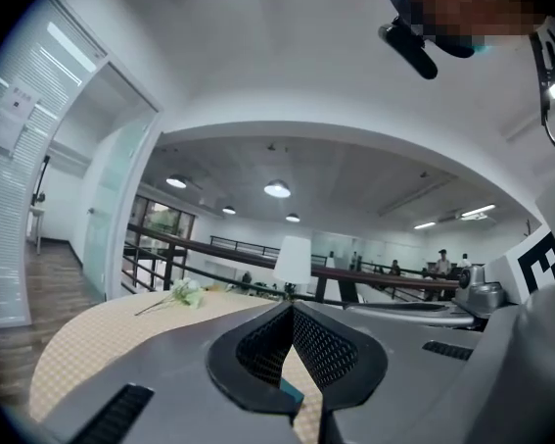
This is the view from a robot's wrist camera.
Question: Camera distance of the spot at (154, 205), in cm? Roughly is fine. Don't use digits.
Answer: four hundred twenty centimetres

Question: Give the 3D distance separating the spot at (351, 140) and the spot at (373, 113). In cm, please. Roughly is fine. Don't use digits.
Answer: thirty-four centimetres

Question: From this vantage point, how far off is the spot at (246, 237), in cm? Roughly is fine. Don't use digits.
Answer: six hundred eleven centimetres

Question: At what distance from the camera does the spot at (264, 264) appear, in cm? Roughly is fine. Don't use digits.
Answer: ninety-nine centimetres

